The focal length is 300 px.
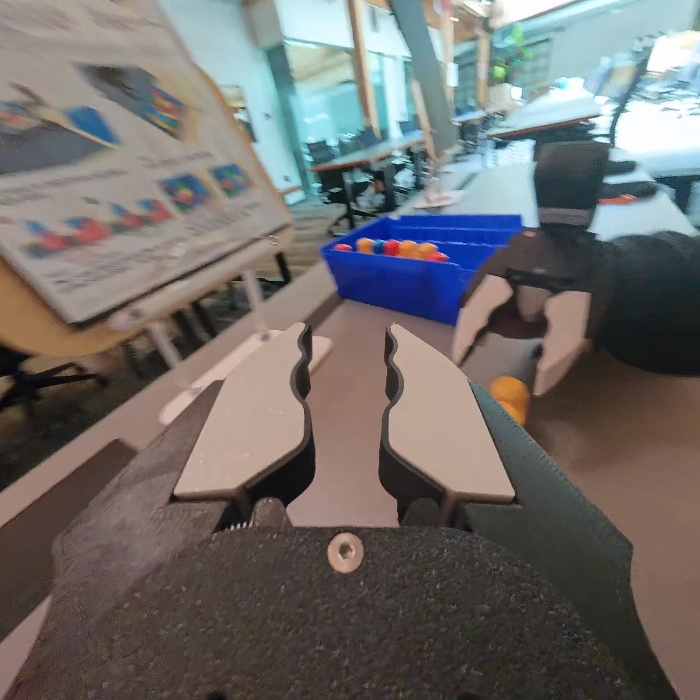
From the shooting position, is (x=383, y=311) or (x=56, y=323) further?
(x=383, y=311)

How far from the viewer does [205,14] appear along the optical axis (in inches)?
167.28

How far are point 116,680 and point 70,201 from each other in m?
0.35

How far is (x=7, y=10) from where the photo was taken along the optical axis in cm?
23.9

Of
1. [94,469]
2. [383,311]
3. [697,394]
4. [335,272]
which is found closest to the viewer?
[697,394]

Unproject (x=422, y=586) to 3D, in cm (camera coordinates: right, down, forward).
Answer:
(1.1, 3.6, 4.6)

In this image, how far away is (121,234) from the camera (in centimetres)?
27.8

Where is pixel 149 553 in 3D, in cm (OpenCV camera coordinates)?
(-3.5, 3.5, 5.2)

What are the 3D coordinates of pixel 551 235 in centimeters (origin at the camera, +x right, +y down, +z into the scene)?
(17.7, -10.1, 25.8)

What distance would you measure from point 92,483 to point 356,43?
6.11 meters

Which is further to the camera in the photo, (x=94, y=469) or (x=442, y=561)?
(x=94, y=469)

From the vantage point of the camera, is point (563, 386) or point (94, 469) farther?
point (94, 469)

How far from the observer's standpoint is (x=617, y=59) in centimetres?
436.9

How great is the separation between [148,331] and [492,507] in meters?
2.88

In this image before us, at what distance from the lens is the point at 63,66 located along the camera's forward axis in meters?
0.26

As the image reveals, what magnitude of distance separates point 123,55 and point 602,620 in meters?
0.50

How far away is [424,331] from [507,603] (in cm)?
42.2

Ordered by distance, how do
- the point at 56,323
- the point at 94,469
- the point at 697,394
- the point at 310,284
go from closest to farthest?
the point at 56,323 → the point at 697,394 → the point at 94,469 → the point at 310,284

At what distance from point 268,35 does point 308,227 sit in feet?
11.44

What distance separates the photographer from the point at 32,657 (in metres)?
0.04

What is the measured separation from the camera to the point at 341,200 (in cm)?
346.5

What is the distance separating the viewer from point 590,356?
345mm

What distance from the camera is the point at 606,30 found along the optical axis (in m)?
4.29
